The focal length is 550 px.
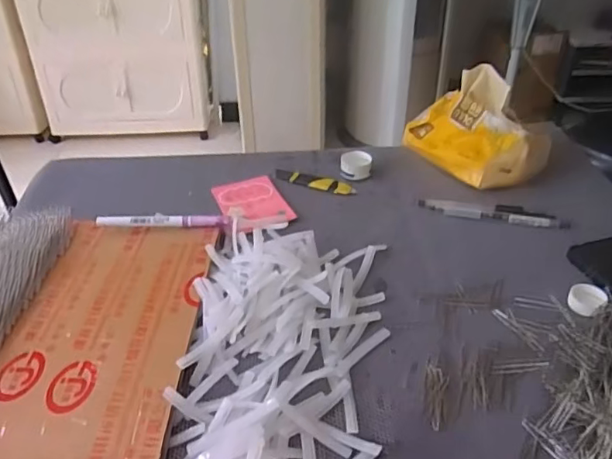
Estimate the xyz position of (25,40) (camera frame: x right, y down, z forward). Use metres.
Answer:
(-1.118, -0.751, 2.207)

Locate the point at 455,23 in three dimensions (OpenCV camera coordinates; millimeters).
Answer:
(714, -980, 2640)

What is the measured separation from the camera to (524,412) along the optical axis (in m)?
0.395

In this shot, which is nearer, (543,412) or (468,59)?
(543,412)

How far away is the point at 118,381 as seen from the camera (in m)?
0.412

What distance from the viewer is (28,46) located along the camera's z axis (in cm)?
222.1

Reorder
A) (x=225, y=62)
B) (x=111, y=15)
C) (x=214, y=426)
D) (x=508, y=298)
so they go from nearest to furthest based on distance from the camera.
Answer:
(x=214, y=426) → (x=508, y=298) → (x=111, y=15) → (x=225, y=62)

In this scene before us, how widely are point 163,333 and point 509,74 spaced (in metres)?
1.972

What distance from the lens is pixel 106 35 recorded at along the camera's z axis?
218.0cm

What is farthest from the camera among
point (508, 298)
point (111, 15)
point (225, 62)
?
point (225, 62)

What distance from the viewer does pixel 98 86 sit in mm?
2303

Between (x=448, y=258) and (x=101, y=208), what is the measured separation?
37.5 centimetres

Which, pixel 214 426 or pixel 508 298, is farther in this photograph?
pixel 508 298

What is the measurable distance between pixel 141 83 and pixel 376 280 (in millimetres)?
2039

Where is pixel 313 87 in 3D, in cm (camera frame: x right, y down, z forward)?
(2.6, -49.4, 192.8)

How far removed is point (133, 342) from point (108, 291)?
78 millimetres

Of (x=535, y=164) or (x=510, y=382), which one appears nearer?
(x=510, y=382)

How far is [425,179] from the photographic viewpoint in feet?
2.177

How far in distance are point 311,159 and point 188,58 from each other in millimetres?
1709

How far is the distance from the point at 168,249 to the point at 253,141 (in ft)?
5.035

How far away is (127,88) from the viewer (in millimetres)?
2300

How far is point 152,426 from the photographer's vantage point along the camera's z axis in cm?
38.0

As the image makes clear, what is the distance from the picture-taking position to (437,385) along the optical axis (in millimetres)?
416
